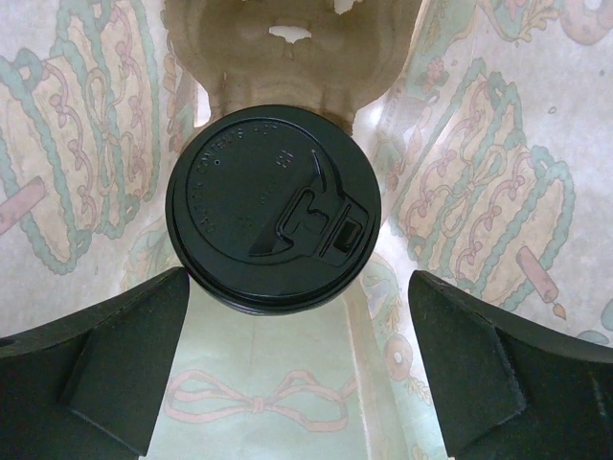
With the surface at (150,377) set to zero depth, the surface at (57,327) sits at -0.027 meters.
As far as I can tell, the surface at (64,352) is 0.072 meters from the camera.
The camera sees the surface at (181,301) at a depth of 0.141 meters.
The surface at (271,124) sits 0.146 meters from the camera.
